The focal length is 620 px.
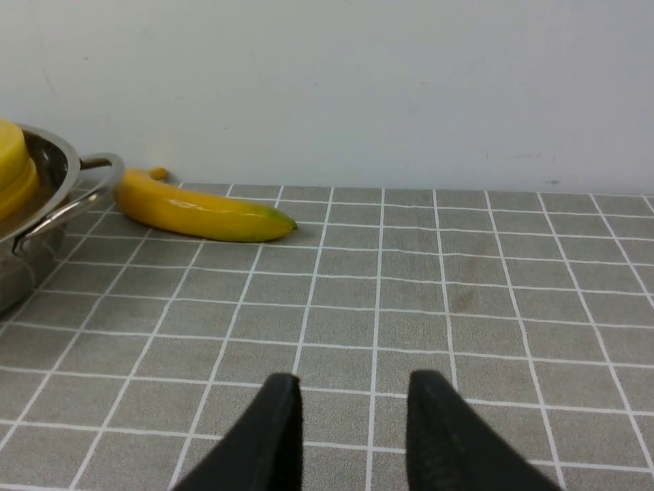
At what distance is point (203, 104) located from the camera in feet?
1.719

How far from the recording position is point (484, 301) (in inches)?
15.73

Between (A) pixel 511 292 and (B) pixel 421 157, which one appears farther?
(B) pixel 421 157

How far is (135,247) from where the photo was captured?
460 millimetres

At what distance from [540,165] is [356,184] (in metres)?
0.160

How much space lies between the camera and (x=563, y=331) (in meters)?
0.374

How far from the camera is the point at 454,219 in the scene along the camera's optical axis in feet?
1.616

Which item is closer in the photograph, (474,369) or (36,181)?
(474,369)

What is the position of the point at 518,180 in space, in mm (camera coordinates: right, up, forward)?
(168, 57, 547)

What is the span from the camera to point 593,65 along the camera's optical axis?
0.485 m

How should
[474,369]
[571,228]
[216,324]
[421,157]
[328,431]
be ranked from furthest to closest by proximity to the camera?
[421,157] → [571,228] → [216,324] → [474,369] → [328,431]

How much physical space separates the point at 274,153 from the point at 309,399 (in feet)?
0.915

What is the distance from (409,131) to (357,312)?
0.202m

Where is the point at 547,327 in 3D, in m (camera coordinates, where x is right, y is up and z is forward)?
(0.134, -0.050, 0.376)

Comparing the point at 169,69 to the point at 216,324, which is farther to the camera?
the point at 169,69

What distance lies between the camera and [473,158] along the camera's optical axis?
1.764 feet

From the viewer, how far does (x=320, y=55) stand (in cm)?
49.4

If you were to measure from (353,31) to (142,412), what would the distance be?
32.2 cm

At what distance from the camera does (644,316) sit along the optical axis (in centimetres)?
38.5

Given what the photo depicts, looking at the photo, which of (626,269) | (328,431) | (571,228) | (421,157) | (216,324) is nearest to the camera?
(328,431)

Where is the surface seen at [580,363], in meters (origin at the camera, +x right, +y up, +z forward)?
(0.142, -0.066, 0.349)

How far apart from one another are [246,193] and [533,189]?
0.835 feet

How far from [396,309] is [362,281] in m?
0.037
